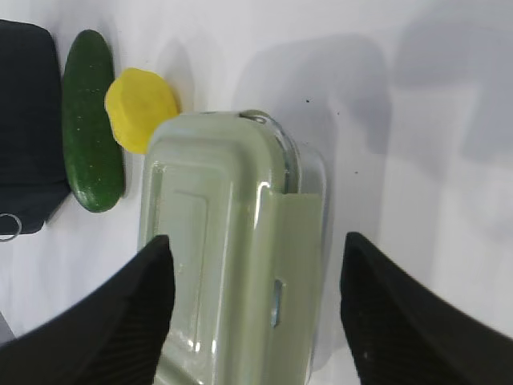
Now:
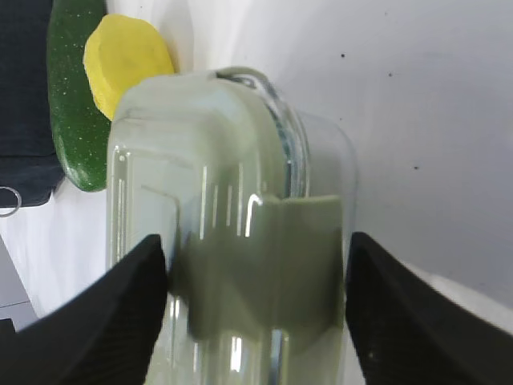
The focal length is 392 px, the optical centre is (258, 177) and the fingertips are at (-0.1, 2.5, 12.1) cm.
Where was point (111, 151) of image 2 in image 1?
[145, 167]
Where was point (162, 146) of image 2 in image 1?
[194, 160]
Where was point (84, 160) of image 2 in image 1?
[93, 185]
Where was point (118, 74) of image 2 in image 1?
[136, 113]
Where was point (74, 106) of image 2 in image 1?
[87, 139]
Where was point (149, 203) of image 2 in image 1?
[181, 202]
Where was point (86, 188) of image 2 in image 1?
[94, 208]
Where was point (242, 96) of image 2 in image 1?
[258, 129]
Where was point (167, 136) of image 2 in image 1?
[199, 153]
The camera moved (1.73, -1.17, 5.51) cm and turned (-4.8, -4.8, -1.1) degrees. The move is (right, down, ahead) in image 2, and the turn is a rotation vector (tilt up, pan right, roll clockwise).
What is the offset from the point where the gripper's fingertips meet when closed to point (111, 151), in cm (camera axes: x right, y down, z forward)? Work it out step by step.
Same point in image 1: (145, 167)
Lens distortion: small
With the camera's turn undone = (145, 167) rotated by (4.8, 4.8, 1.1) degrees = (180, 133)
Parallax in x = 180 - 111 = 69 px
Pixels from centre = 180 - 258 = -78 px
Depth = (focal length * move right - pixels from centre * move ahead) / parallax = (392 * 1.73 - (-78) * 5.51) / 69 = (678.16 - (-429.78)) / 69 = 1107.94 / 69 = 16.1 cm
Right of the camera = (x - centre x) * depth / focal length = (111 - 258) * 16.1 / 392 = -6.0 cm
Down from the camera = (y - centre y) * depth / focal length = (151 - 177) * 16.1 / 392 = -1.1 cm
From the fingertips = (right, down, depth) - fingertips = (-6.0, -1.1, 16.1) - (-0.1, 2.5, 12.1) = (-5.9, -3.6, 4.0) cm
Between the fingers? no
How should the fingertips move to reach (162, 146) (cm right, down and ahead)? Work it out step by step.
Same point in image 1: (194, 160)
Lens distortion: small
With the camera's turn undone = (194, 160) rotated by (4.8, 4.8, 1.1) degrees = (228, 126)
Parallax in x = 228 - 162 = 66 px
Pixels from centre = 228 - 258 = -30 px
Depth = (focal length * move right - pixels from centre * move ahead) / parallax = (392 * 1.73 - (-30) * 5.51) / 66 = (678.16 - (-165.3)) / 66 = 843.46 / 66 = 12.8 cm
Right of the camera = (x - centre x) * depth / focal length = (162 - 258) * 12.8 / 392 = -3.1 cm
Down from the camera = (y - centre y) * depth / focal length = (146 - 177) * 12.8 / 392 = -1.0 cm
From the fingertips = (right, down, depth) - fingertips = (-3.1, -1.0, 12.8) - (-0.1, 2.5, 12.1) = (-3.0, -3.5, 0.7) cm
Between the fingers? no
